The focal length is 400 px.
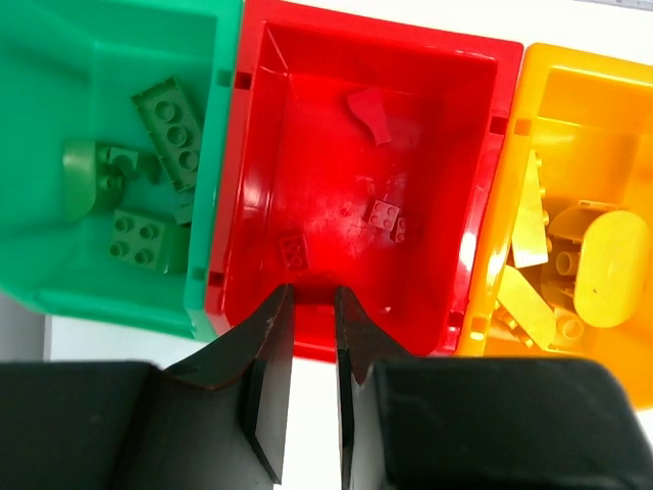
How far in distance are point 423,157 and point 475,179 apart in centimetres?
7.3

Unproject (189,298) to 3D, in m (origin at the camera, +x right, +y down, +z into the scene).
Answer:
(-0.066, 0.023, 0.187)

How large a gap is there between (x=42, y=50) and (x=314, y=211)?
0.545 feet

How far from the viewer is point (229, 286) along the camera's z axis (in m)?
0.189

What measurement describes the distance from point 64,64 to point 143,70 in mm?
41

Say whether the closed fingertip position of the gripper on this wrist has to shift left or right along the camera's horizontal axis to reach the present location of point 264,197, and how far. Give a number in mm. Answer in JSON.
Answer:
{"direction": "left", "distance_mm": 31}

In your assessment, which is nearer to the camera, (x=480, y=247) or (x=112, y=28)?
(x=480, y=247)

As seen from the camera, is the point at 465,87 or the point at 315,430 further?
the point at 315,430

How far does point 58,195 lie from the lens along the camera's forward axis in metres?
0.229

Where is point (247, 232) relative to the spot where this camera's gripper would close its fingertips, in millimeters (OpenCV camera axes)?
(-36, -26, 56)

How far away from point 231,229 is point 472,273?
11.1cm

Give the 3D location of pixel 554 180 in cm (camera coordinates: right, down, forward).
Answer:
(13.7, -4.3, 24.1)

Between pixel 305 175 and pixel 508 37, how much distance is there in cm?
14.6

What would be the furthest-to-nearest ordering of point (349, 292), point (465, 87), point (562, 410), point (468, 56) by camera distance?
point (465, 87) > point (468, 56) > point (349, 292) > point (562, 410)

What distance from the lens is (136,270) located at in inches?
9.95

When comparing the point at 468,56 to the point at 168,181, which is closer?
the point at 468,56

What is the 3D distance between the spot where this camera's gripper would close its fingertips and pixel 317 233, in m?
0.108

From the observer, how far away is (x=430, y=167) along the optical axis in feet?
0.793

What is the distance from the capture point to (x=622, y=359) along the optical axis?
22.3cm

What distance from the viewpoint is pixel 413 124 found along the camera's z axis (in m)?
0.239

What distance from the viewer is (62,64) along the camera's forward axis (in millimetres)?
217

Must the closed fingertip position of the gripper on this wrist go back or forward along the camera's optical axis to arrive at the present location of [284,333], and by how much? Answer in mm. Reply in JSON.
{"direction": "back", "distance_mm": 36}

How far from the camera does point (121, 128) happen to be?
246 millimetres

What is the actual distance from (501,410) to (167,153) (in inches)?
9.75

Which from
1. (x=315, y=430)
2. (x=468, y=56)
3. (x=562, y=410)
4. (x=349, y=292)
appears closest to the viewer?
(x=562, y=410)

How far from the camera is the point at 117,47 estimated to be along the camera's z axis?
239 millimetres

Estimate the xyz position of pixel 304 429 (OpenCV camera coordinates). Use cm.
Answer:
(-1.8, 12.7, 28.3)
